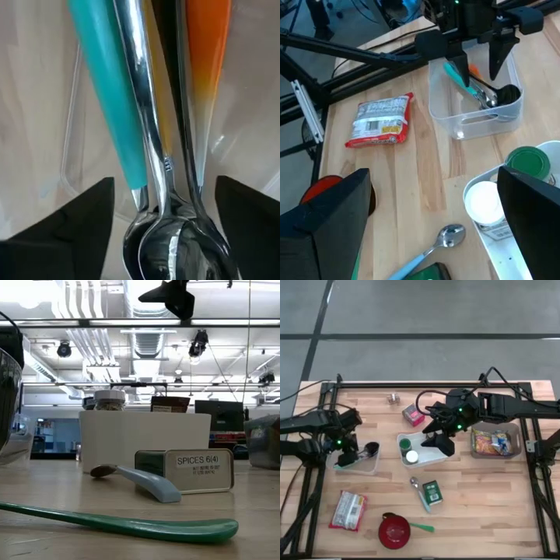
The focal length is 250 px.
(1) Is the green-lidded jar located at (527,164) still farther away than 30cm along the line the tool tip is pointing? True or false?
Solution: False
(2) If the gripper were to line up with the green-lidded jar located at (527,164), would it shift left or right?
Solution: right
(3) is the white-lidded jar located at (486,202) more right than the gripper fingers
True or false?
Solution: True
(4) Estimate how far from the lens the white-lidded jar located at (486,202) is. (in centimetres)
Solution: 25.9
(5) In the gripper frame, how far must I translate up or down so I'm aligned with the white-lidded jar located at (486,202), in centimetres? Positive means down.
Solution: +9.7
